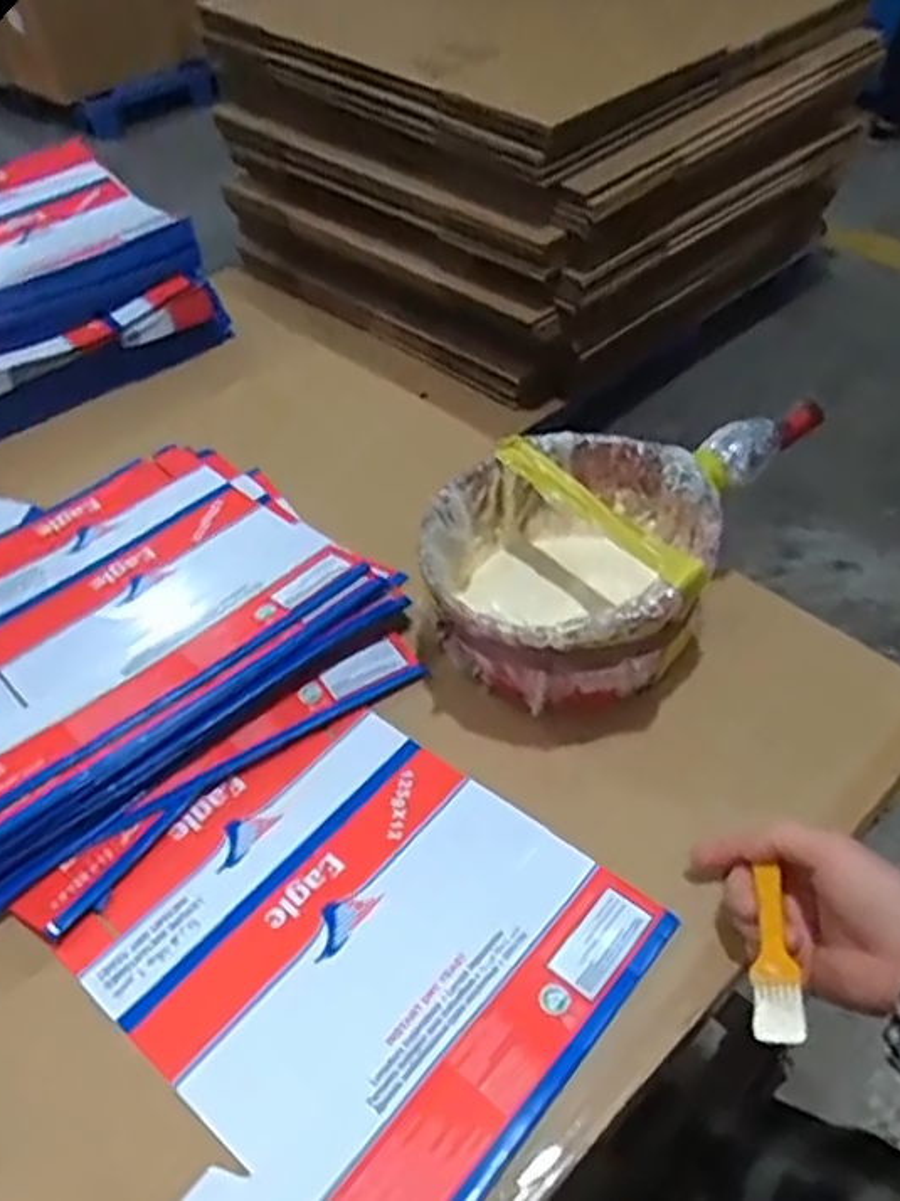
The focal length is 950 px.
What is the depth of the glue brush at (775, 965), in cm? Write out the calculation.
Edges: (771, 863), (780, 1046)
Real size across the line of sight ≈ 8.8 cm
Size in the image = sqrt((780 - 771)^2 + (1046 - 863)^2) = 183 px
Depth = focal length * real size / size in the image = 950 * 8.8 / 183 = 45.7 cm
